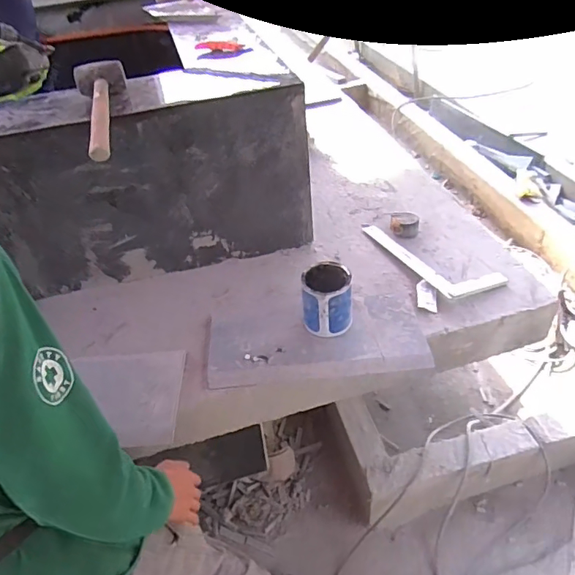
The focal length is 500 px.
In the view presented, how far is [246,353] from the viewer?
39.34 inches

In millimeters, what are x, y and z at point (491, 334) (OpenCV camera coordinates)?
(443, 102, 1073)

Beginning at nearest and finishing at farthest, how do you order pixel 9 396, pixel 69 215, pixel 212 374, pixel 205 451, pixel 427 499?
1. pixel 9 396
2. pixel 212 374
3. pixel 69 215
4. pixel 427 499
5. pixel 205 451

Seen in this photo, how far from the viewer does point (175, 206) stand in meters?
1.116

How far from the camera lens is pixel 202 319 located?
1129 millimetres

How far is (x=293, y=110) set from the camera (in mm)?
1048

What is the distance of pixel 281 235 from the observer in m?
1.231

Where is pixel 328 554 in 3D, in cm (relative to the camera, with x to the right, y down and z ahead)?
(11.4, 75.2, 139.3)

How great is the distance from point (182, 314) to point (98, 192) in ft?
1.071

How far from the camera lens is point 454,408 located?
1.695 meters

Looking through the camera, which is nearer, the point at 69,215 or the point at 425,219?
the point at 69,215

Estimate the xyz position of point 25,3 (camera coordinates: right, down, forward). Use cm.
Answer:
(-71.1, -77.0, 134.3)

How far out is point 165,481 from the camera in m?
0.747

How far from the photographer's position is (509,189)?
2.332 meters

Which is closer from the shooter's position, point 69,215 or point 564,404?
point 69,215

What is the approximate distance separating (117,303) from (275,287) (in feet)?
1.230

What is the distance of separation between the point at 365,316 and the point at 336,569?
0.785 meters

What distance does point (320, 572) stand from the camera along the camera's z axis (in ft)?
4.461

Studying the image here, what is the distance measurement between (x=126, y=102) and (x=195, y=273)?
42.0 centimetres

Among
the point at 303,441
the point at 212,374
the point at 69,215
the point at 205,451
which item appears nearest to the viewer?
the point at 212,374

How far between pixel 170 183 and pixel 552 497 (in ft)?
4.544

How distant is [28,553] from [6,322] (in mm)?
275

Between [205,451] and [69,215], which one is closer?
[69,215]
